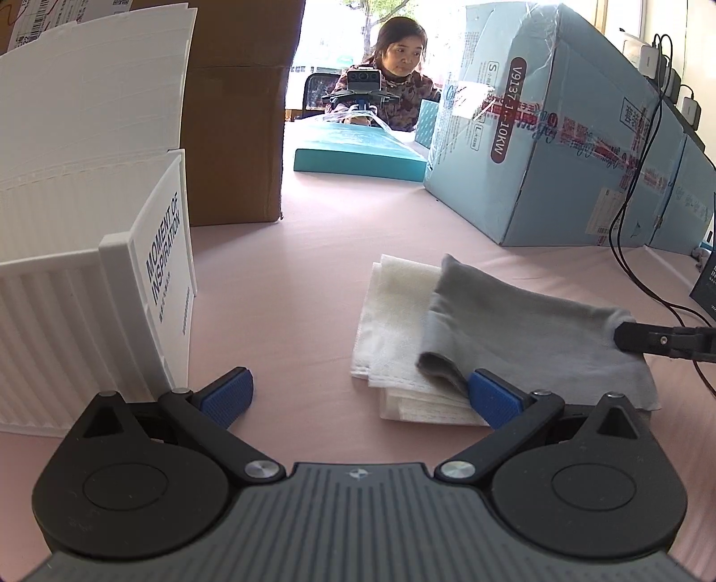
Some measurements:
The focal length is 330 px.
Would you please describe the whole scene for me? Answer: A gripper with two dark jaws and blue pads reaches over a pink-covered surface with folded white and grey cloths on it. A white ribbed container stands on the left, with cardboard and light-blue cartons further back. A person sits in the background near a bright window or opening.
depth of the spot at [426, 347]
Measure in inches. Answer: 6.2 inches
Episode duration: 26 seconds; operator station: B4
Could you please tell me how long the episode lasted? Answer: The episode lasted 26 seconds.
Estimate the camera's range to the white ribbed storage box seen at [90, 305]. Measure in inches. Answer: 3.0 inches
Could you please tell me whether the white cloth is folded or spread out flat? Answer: The white cloth is folded into layers.
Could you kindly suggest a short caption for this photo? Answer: Gripper near folded cloths and boxes
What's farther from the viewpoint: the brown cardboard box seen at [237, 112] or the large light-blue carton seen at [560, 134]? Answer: the large light-blue carton
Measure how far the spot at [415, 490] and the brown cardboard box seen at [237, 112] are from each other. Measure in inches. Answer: 10.7 inches
